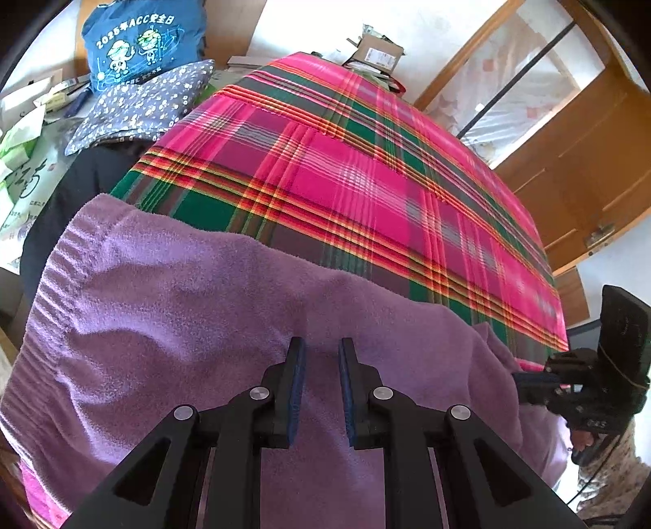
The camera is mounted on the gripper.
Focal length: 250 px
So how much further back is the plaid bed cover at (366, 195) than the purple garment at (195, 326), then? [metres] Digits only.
0.112
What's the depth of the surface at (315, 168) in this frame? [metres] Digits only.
0.195
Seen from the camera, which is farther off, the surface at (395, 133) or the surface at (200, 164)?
surface at (395, 133)
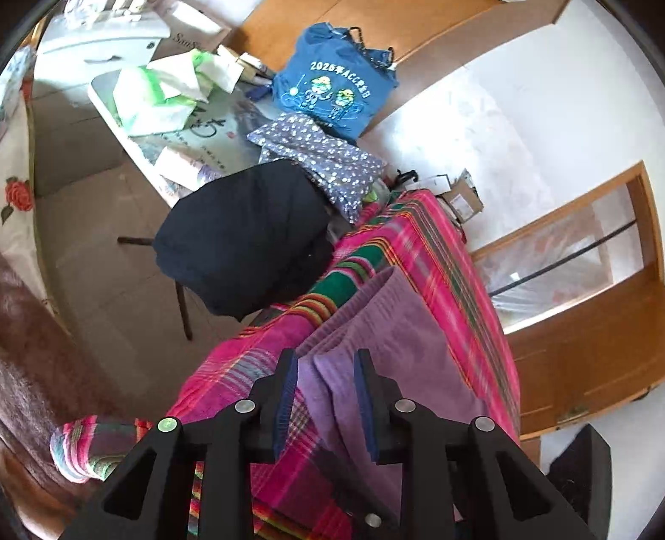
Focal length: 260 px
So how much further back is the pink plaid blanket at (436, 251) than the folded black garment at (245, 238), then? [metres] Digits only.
0.149
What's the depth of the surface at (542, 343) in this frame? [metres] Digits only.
1.220
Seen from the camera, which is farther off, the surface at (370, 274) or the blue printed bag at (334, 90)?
blue printed bag at (334, 90)
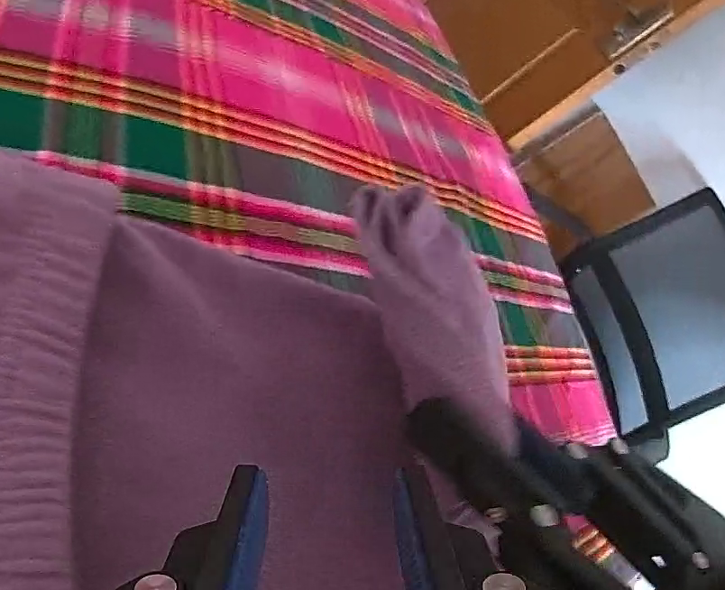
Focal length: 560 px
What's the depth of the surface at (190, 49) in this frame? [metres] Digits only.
0.306
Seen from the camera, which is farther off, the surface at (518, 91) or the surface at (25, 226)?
surface at (518, 91)
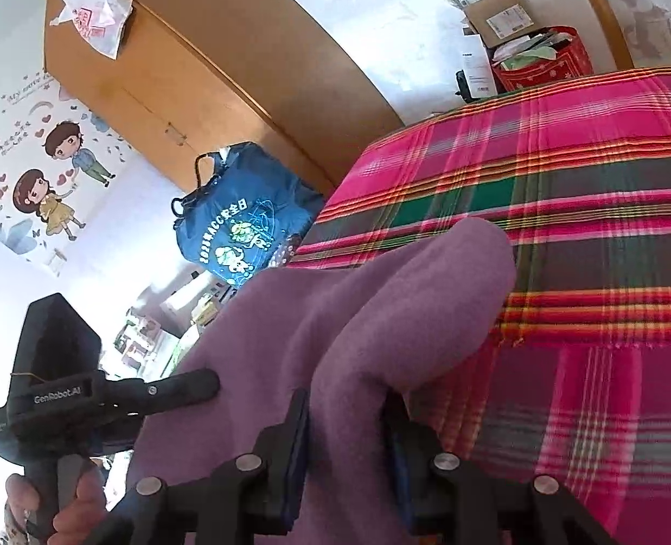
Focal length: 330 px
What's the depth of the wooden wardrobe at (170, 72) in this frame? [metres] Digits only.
0.853
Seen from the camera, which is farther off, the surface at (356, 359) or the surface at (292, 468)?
surface at (356, 359)
